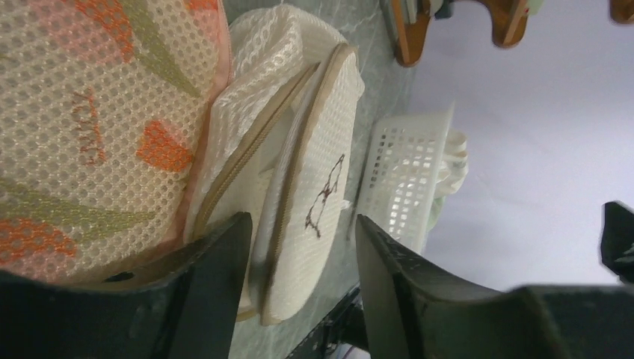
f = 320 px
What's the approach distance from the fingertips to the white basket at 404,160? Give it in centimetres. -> Approximately 22.3cm
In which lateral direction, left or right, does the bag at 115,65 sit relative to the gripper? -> Left
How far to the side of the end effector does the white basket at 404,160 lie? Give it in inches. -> 4.9in right
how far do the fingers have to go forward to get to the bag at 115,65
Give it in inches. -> Approximately 0.3in
